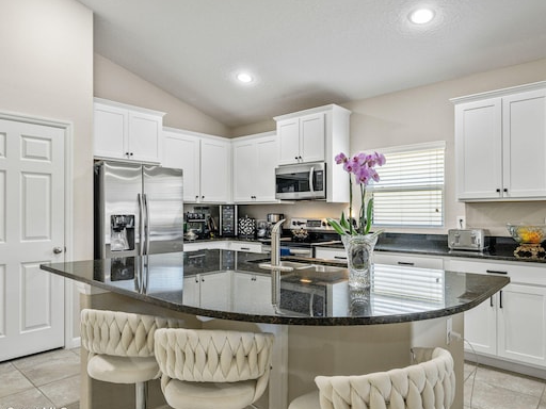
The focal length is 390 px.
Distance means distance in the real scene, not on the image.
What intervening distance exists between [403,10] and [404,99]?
128cm

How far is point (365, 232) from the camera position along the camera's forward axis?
1808 mm

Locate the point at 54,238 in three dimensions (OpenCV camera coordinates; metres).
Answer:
(-2.01, 0.31, 3.59)

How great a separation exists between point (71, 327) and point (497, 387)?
11.8ft

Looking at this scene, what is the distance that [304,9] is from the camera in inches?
131

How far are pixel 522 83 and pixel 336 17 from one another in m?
1.76

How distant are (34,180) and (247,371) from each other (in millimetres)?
3046

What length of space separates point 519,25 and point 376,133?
1.68m

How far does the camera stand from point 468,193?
11.6 ft

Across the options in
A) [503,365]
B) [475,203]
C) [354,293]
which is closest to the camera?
[354,293]

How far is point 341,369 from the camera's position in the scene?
64.9 inches

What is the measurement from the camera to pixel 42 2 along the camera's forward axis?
3.52m

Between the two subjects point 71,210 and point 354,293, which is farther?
point 71,210

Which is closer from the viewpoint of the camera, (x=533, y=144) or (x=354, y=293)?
(x=354, y=293)

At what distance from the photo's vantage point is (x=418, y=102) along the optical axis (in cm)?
420

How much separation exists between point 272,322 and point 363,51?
3.21 meters

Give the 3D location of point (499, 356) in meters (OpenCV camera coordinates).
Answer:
(1.78, 1.19, 3.14)

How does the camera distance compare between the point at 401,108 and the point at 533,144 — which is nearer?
the point at 533,144

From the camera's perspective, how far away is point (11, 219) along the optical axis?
335cm

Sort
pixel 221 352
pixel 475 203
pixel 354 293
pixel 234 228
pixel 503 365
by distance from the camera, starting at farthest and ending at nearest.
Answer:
pixel 234 228
pixel 475 203
pixel 503 365
pixel 354 293
pixel 221 352

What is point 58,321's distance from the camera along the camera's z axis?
11.9 feet

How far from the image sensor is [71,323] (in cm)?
368

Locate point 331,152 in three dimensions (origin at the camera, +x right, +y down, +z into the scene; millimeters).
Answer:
(652, -582, 4463)
